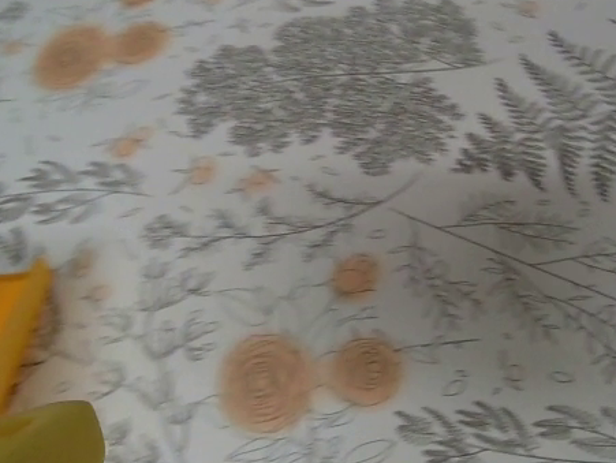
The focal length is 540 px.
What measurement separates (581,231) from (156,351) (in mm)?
185

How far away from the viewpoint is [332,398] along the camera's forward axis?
8.24 inches

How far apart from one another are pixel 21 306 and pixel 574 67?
268mm

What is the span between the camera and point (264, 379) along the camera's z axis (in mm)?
219

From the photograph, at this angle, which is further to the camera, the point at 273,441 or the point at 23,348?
the point at 23,348

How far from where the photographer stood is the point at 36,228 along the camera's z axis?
0.273m

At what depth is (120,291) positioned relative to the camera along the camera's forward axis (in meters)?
0.249

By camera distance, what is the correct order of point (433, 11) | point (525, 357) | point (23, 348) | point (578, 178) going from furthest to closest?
point (433, 11)
point (23, 348)
point (578, 178)
point (525, 357)

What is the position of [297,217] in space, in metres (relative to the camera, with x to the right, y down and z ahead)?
(-0.005, -0.006, 0.242)

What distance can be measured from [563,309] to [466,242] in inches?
1.82

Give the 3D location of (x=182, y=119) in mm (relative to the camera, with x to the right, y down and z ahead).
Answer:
(-64, -57, 278)

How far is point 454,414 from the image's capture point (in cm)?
19.6

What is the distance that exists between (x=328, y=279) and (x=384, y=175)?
5.4 cm

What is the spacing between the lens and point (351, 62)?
0.268 metres

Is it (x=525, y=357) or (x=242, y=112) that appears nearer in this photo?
(x=525, y=357)

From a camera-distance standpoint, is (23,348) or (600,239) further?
(23,348)

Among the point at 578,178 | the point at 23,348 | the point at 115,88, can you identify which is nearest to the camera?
the point at 578,178

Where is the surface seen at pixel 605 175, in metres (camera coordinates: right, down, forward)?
(0.127, -0.024, 0.215)

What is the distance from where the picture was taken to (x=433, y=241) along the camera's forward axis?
0.732ft

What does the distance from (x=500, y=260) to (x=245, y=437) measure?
0.406ft

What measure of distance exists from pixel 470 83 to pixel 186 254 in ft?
0.509

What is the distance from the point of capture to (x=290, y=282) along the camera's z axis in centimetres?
23.2

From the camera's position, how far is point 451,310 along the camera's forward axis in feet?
0.691
